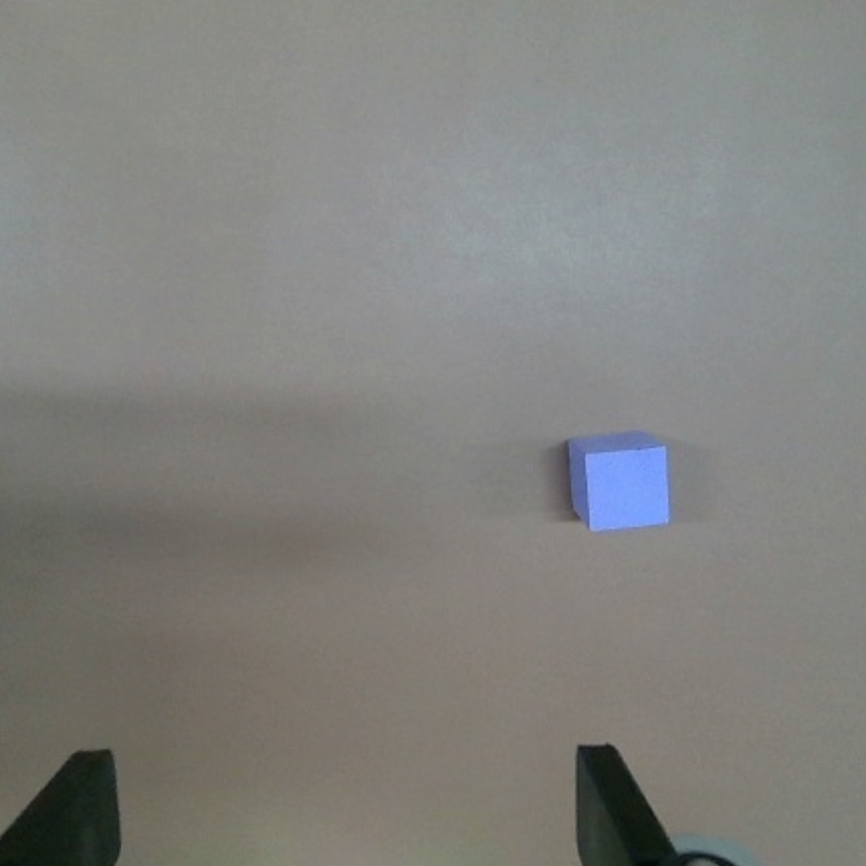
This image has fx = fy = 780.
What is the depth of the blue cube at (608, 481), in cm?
57.7
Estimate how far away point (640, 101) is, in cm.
57.1
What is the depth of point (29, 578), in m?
0.659
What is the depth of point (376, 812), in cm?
70.2
